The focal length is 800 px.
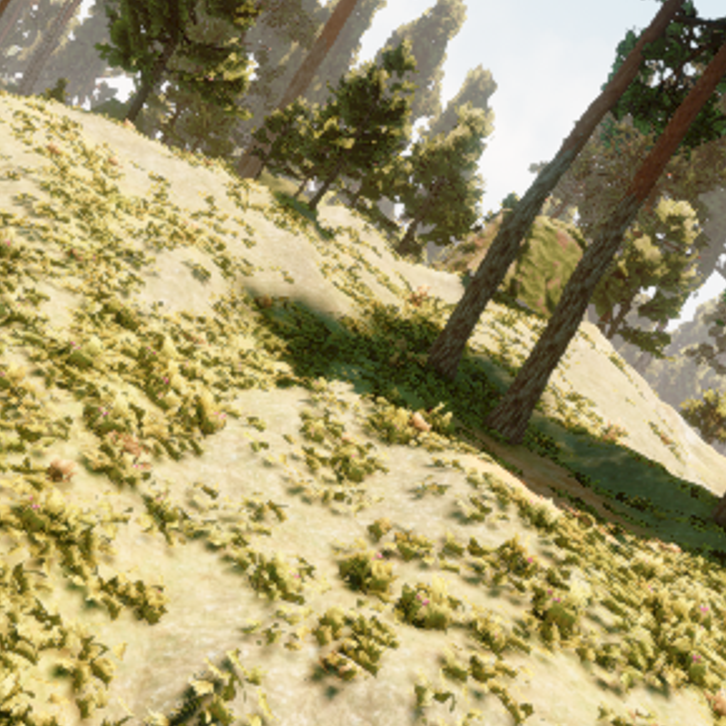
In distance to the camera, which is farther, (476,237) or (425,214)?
(425,214)

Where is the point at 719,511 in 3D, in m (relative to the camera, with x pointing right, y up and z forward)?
(7.17, -2.91, 17.91)

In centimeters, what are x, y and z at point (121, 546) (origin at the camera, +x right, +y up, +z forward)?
(-291, -214, 954)

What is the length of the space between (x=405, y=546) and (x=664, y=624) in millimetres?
3218

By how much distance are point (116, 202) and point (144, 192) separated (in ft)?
7.49

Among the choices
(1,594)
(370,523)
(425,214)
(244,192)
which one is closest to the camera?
(1,594)

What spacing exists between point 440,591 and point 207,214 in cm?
1360

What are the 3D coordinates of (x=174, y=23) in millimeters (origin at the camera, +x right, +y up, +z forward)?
(-6434, 11560, 25705)

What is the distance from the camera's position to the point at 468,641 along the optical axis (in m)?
9.35

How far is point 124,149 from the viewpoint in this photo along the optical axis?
893 inches

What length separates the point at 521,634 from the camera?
9.75 m

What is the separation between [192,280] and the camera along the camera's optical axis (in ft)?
54.5

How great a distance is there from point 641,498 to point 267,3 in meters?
54.2

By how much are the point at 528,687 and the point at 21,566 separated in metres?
5.47

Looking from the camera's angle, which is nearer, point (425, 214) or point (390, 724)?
point (390, 724)

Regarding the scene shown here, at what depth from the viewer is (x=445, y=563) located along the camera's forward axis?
35.3 feet

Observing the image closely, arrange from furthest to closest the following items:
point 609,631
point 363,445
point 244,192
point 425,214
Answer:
point 425,214, point 244,192, point 363,445, point 609,631

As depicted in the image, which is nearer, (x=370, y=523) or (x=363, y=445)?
(x=370, y=523)

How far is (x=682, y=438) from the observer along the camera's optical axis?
41.7 metres

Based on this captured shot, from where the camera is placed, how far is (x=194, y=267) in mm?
16652

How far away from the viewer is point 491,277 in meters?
19.8

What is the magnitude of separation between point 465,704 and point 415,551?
8.34 ft

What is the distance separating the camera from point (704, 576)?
15.0m
